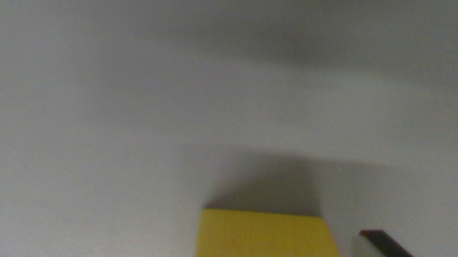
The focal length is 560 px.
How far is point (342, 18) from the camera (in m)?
0.193
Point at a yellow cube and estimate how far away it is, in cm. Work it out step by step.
Pixel: (233, 237)
Edges: (198, 235), (329, 235)
Apparent size = 329 − 198 = 131 px
Physical size ≈ 4.3 cm
Distance from the camera = focal length × physical size ÷ apparent size = 560 × 4.3 ÷ 131 = 18.4 cm
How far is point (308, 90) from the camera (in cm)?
19.6
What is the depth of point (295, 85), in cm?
19.7
